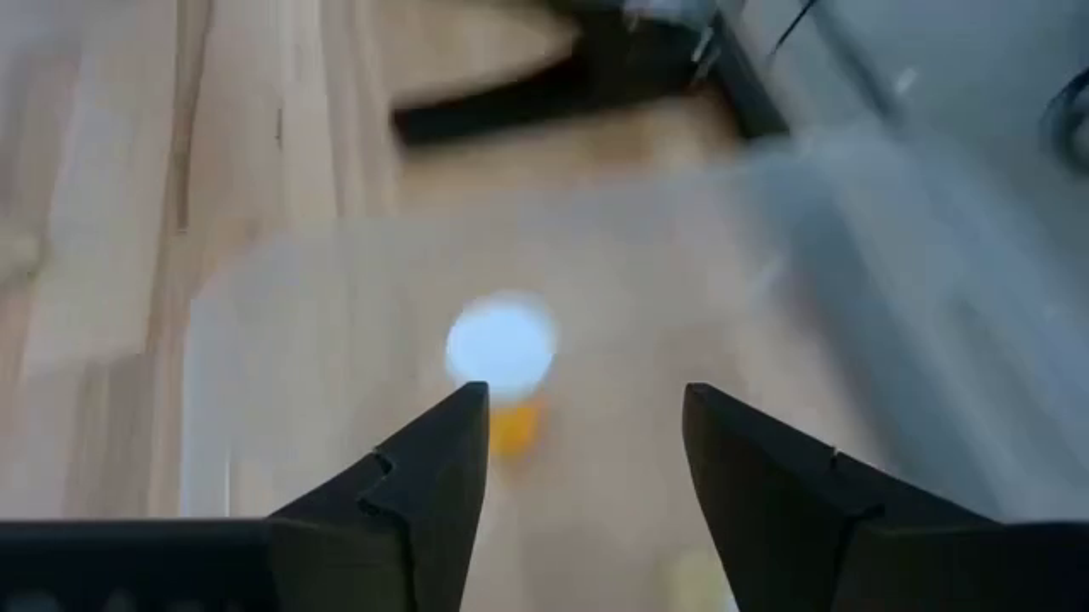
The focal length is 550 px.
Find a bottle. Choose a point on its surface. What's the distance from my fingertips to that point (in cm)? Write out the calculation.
Where the fingertips would meet: pixel (596, 403), depth: about 10.9 cm
Bottle: pixel (497, 364), depth: about 12.9 cm
Ahead = object depth - fingertip depth = 12.9 - 10.9 = 2.0 cm
Right of the fingertips: about -2.1 cm
Down from the fingertips: about -0.6 cm
Straight-line distance = sqrt(ahead^2 + right^2 + down^2) = sqrt(2.0^2 + (-2.1)^2 + (-0.6)^2) = 3.0 cm
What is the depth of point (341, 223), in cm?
22.4
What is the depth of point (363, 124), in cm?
24.7
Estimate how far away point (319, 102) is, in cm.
25.2
